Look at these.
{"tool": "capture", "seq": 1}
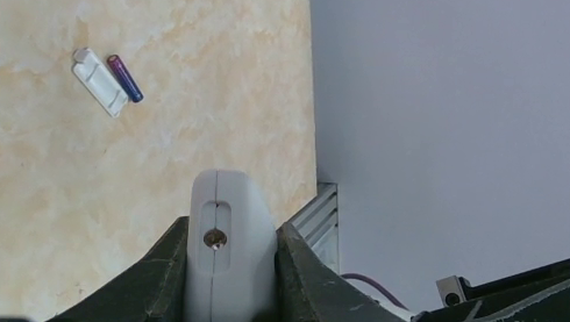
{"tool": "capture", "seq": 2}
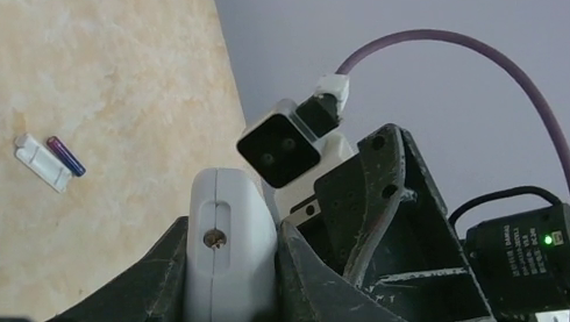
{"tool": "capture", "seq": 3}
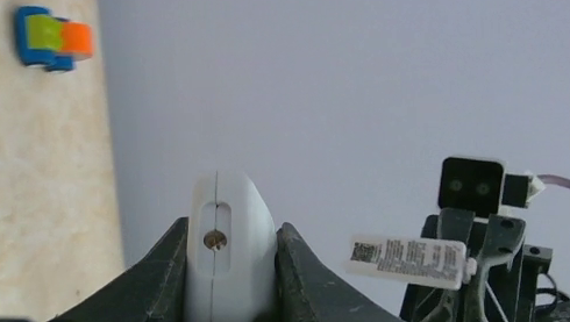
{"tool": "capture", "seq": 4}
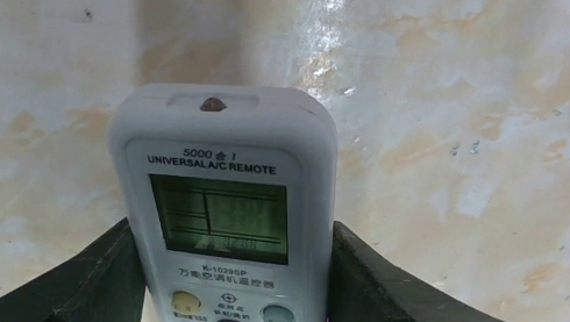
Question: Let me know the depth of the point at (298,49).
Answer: 5.3 in

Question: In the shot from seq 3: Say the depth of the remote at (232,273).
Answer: 4.2 in

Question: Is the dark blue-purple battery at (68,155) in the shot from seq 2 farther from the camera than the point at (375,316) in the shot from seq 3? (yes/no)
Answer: yes

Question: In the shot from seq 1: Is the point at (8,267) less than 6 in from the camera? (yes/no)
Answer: no

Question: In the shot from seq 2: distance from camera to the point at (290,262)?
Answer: 4.3 in

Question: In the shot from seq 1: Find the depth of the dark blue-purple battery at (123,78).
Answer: 15.5 in

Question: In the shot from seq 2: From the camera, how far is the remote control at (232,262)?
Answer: 4.2 in

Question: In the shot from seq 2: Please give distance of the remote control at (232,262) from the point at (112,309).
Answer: 1.3 in

